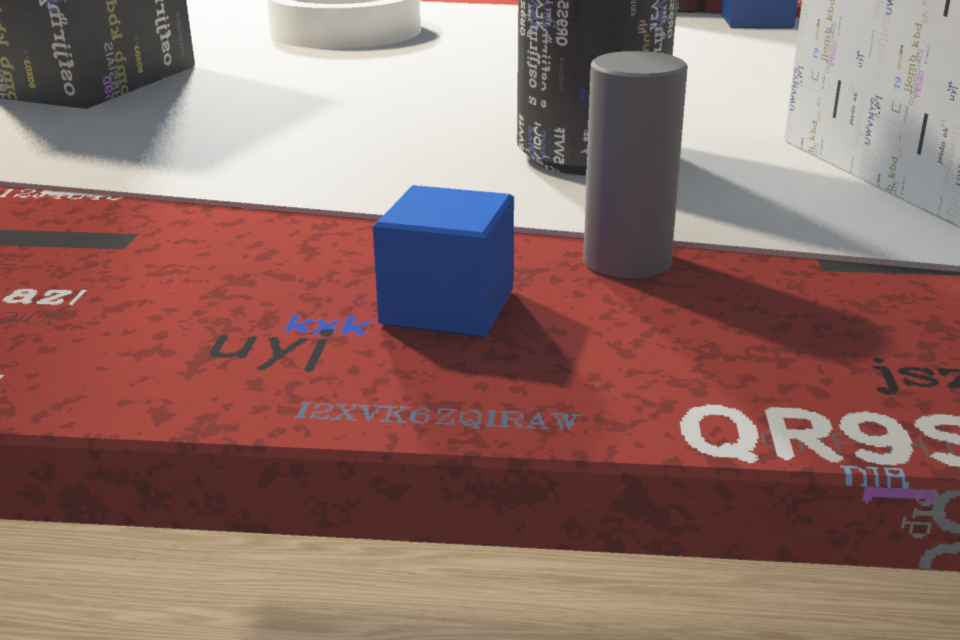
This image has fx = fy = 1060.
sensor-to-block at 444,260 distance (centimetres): 30.3
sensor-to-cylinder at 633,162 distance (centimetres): 32.8
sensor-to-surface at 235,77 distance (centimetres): 57.4
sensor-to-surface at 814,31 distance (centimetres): 43.5
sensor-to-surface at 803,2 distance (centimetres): 43.9
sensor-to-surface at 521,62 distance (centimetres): 42.5
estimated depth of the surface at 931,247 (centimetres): 36.4
